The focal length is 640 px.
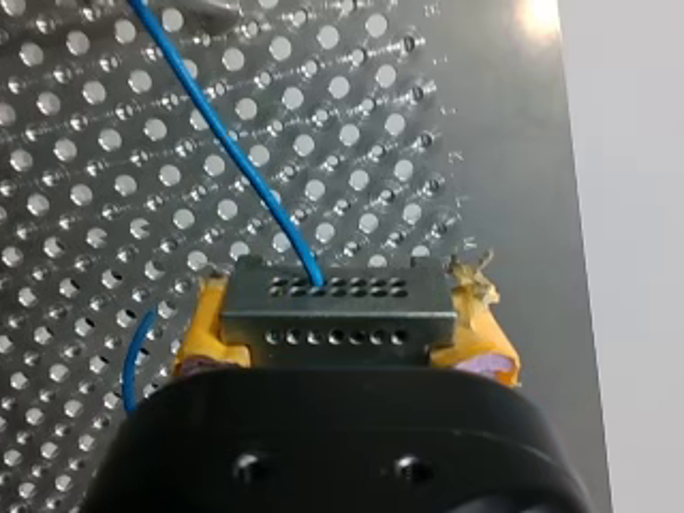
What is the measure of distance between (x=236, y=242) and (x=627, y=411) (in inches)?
8.49

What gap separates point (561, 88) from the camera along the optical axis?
271 mm

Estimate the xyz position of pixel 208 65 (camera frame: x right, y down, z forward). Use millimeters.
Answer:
(-55, -79, 266)

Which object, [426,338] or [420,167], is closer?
[426,338]

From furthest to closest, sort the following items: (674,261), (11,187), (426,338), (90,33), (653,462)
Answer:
(653,462)
(674,261)
(11,187)
(90,33)
(426,338)

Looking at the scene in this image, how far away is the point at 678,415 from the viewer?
0.331 meters

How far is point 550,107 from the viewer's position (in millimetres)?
273

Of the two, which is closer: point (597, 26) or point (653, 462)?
point (597, 26)

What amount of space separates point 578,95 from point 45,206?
0.783 ft

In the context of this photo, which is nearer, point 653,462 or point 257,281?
point 257,281

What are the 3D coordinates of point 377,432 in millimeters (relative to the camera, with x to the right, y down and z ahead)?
(4, 21, 77)

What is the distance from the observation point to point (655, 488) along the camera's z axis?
34.4 centimetres

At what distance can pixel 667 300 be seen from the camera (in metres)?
0.311

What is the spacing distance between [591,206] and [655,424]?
4.93 inches

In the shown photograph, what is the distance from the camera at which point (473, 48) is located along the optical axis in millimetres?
265

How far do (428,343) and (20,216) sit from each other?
9.12 inches

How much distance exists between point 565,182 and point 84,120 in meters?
0.209

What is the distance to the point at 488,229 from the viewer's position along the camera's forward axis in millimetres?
289

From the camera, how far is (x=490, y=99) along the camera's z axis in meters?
0.272

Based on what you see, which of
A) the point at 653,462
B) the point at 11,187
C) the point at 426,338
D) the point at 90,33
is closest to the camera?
the point at 426,338

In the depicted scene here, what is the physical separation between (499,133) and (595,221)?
65 mm

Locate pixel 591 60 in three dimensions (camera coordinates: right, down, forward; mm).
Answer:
(107, -84, 278)

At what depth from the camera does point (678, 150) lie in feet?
0.951
